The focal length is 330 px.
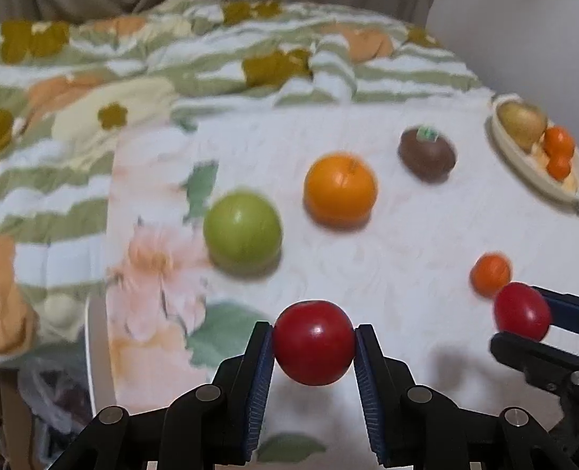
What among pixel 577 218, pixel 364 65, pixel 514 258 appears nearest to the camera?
pixel 514 258

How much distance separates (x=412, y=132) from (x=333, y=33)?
26.93 inches

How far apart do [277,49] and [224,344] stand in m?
0.798

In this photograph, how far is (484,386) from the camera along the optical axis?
0.199 meters

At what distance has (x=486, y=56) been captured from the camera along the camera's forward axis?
3.104 feet

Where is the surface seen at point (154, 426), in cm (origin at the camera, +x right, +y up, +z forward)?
(-3.6, -4.8, 6.8)

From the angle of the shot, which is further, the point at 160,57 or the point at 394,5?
the point at 394,5

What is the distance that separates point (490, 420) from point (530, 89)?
46.98 inches

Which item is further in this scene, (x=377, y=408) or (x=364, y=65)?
(x=364, y=65)

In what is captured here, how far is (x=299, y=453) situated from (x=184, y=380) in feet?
0.286

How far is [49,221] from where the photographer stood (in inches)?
17.93

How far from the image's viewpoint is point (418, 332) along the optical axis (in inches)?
8.77

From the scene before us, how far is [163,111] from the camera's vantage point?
61.5cm

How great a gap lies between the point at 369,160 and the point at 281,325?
24.8 cm

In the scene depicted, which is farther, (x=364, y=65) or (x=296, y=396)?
(x=364, y=65)

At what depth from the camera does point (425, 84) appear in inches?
31.35

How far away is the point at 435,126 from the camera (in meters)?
0.372

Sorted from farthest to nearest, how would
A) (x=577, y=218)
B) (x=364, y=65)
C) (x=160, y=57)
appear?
(x=364, y=65) > (x=160, y=57) > (x=577, y=218)

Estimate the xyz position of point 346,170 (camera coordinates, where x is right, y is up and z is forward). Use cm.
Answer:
(4.3, 4.9, 24.0)

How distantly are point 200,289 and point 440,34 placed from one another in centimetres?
149.9

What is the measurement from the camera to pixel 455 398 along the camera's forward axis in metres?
0.195

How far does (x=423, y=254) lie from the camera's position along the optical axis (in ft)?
0.860

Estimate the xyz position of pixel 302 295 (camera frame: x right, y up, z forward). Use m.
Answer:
(0.009, -0.044, 0.232)
